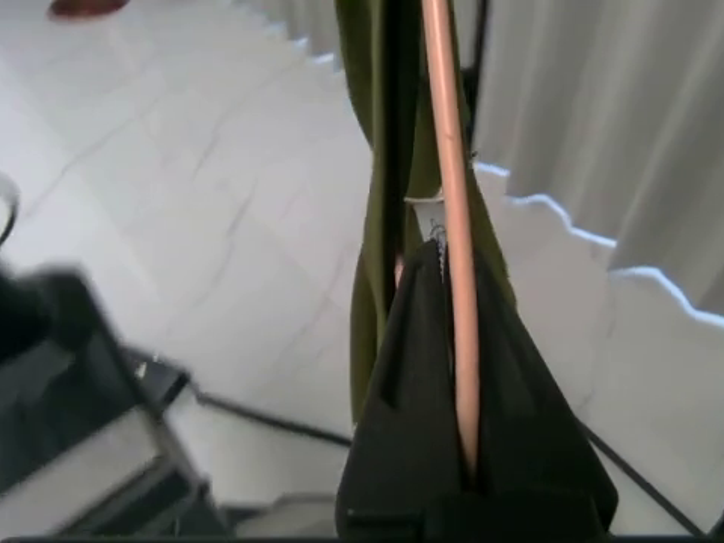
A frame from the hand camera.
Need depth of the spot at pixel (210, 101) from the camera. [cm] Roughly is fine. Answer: I'd say 205 cm.
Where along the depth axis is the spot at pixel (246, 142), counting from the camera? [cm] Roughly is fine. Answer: 186 cm or so.
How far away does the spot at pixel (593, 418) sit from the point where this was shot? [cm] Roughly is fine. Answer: It's roughly 111 cm from the lens.
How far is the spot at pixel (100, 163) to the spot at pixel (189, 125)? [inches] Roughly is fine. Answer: Approximately 14 in.
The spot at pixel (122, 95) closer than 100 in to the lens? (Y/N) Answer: Y
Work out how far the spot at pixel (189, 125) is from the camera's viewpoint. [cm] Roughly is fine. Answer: 196 cm or so.
